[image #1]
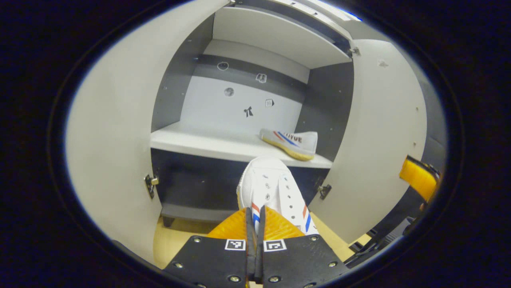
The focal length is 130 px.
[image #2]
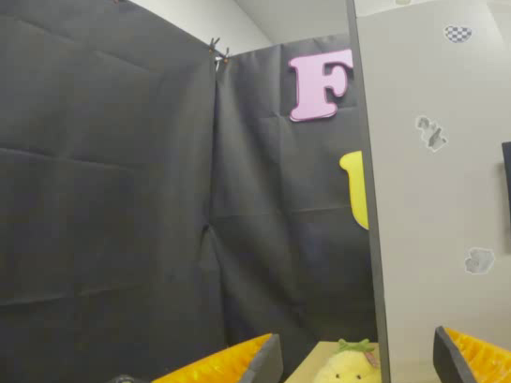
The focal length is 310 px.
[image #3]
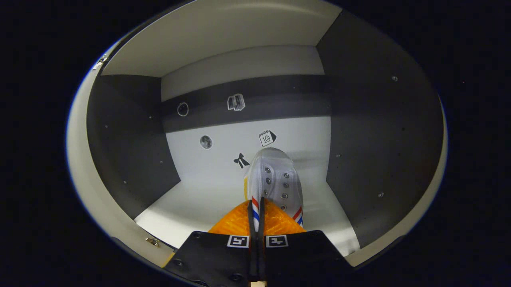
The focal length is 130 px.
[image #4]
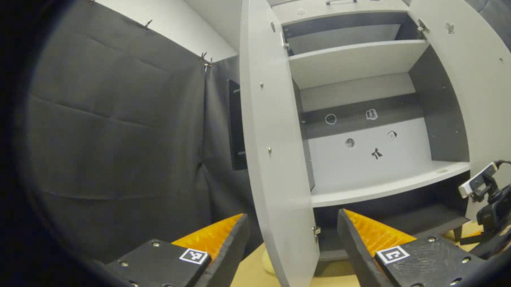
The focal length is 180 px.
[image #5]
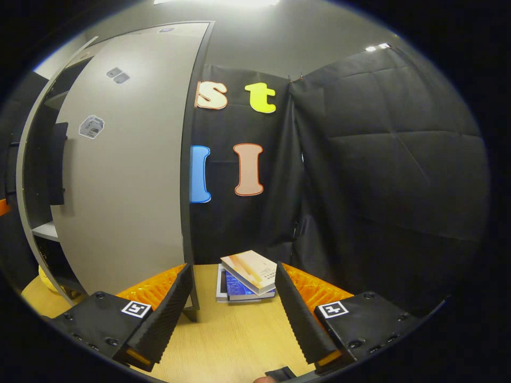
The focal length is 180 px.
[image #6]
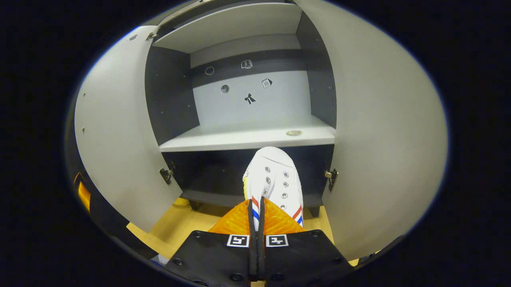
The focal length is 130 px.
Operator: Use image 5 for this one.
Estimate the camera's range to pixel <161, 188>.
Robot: 25.4 centimetres
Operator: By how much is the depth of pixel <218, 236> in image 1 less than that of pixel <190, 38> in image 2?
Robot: 109.5 centimetres
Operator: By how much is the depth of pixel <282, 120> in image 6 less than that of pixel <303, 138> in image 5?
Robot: 50.3 centimetres
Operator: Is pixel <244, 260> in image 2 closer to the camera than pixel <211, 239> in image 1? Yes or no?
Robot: no
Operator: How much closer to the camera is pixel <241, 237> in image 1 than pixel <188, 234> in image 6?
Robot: 21.9 centimetres
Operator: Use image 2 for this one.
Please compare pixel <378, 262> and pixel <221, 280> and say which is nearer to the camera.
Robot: pixel <378, 262>
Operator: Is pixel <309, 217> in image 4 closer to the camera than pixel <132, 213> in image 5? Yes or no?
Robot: no
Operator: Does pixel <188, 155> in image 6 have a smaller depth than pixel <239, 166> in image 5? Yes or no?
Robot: yes
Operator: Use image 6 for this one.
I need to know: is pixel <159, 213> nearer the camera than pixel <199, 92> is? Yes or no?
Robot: yes
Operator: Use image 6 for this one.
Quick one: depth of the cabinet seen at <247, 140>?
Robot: 26.6 centimetres
